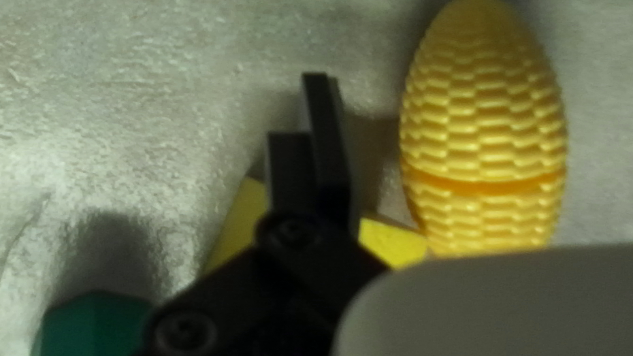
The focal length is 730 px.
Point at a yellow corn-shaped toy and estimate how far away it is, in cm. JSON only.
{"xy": [483, 109], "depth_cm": 15.7}
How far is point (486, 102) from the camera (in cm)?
15.7
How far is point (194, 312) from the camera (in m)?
0.10
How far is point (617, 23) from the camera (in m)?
0.19
